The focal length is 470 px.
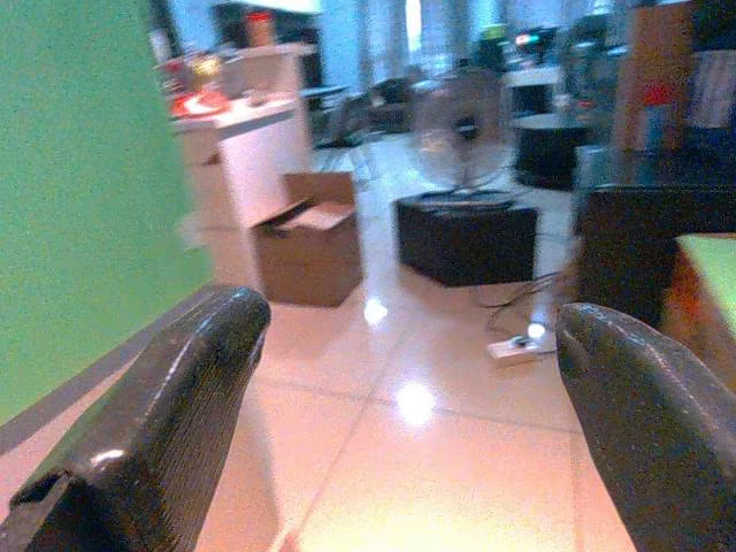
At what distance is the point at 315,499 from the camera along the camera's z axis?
40.24 inches

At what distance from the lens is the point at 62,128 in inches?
17.26

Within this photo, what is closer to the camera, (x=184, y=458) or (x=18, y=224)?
(x=184, y=458)

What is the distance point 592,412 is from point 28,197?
484 millimetres

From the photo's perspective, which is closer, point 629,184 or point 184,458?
point 184,458

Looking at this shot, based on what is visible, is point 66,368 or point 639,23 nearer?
point 66,368

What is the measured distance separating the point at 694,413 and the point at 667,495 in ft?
0.046

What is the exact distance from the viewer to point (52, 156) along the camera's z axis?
1.414 feet

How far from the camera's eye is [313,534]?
950 mm

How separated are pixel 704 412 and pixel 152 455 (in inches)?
2.86

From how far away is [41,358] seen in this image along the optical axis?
434mm

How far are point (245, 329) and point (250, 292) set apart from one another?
0.50 inches

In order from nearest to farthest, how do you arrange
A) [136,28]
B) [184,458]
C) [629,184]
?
[184,458], [136,28], [629,184]

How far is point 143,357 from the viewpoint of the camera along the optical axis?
0.241ft

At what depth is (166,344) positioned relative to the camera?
0.075 m

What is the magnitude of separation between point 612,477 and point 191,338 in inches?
3.01

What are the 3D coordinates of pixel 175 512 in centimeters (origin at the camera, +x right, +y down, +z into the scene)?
(-2.8, 3.3, 6.7)

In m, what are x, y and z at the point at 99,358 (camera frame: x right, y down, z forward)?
(-0.284, 0.084, 0.490)

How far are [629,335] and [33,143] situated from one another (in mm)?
498

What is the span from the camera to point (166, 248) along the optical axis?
563 millimetres

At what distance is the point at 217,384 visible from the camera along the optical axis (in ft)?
0.253

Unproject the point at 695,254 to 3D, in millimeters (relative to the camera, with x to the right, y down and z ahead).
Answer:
(498, -36, 720)

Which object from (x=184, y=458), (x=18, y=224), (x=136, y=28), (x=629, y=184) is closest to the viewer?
(x=184, y=458)
